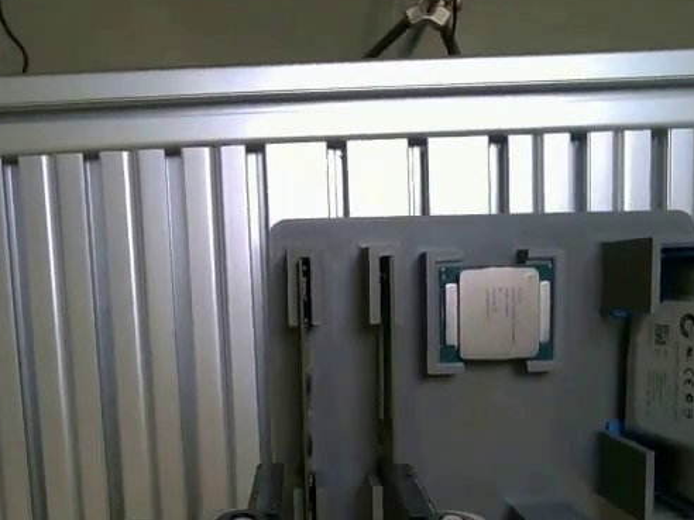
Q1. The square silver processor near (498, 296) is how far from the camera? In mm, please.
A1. Approximately 256 millimeters.

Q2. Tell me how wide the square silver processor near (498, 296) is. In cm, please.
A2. 3.8 centimeters or so.

